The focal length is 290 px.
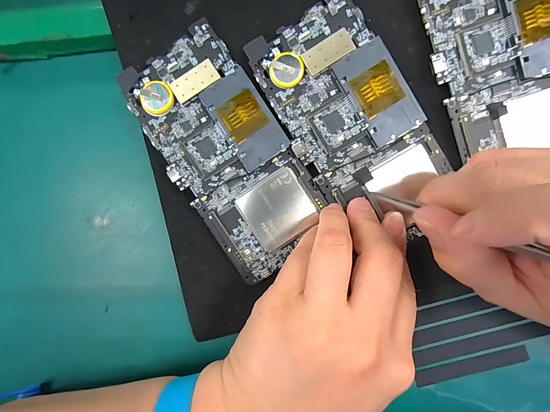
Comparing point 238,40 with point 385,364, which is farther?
point 238,40

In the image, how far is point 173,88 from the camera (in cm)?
17.5

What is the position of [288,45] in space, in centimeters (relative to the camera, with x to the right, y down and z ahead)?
(0.8, -9.8, 17.9)

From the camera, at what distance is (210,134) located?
181mm

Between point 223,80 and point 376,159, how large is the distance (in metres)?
0.106

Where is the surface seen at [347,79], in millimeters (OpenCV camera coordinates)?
(42, -75, 176)

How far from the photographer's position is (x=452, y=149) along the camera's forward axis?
7.28 inches

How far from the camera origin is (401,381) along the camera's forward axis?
125 mm

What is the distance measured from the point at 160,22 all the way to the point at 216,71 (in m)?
0.051

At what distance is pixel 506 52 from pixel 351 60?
88 millimetres

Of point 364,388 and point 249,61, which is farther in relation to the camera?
point 249,61

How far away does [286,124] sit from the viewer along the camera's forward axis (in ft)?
0.597

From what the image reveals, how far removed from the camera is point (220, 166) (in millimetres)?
182

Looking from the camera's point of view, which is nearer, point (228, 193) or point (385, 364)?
point (385, 364)

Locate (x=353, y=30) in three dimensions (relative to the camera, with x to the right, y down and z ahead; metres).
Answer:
(0.046, -0.104, 0.178)

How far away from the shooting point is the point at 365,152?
0.598 feet

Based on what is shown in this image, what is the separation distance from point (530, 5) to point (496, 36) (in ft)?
0.068

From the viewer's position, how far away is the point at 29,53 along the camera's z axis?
200mm

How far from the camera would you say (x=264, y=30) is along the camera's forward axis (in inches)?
7.05

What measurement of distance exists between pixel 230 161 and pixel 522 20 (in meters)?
0.183

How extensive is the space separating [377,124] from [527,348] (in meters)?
0.170
